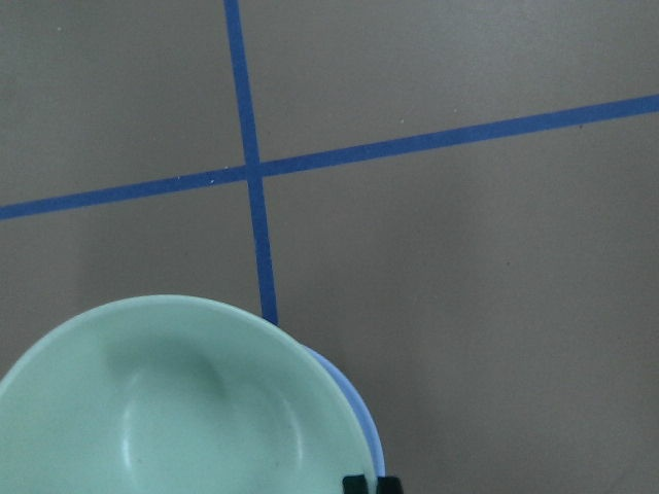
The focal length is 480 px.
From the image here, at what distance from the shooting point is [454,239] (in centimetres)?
28.5

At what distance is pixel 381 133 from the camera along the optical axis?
0.297 meters

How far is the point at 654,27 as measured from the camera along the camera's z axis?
0.276 meters

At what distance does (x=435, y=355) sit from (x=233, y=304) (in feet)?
0.426

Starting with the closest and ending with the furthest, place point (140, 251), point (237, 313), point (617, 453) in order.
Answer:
1. point (237, 313)
2. point (617, 453)
3. point (140, 251)

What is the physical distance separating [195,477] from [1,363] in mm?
216

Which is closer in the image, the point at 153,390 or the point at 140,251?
the point at 153,390

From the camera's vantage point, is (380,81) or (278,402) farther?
(380,81)

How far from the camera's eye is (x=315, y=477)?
0.633 feet

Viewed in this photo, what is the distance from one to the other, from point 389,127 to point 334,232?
0.074 metres

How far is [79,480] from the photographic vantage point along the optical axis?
18.7 cm

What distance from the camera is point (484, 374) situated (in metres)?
0.277

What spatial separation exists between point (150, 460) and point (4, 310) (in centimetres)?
20.8

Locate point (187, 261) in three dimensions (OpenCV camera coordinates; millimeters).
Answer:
(-93, 11, 313)

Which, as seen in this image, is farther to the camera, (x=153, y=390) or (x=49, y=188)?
(x=49, y=188)

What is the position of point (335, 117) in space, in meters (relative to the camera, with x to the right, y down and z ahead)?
(0.003, -0.081, 0.303)

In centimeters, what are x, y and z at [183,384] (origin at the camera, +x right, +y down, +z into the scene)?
(-6.2, 5.9, 20.1)

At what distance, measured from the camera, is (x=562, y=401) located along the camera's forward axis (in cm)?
26.9

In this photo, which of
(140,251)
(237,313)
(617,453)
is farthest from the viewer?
(140,251)

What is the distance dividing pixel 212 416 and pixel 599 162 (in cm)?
25.0

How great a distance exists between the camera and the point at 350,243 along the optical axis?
29.6 centimetres

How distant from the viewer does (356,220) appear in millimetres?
296

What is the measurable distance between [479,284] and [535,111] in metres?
0.109
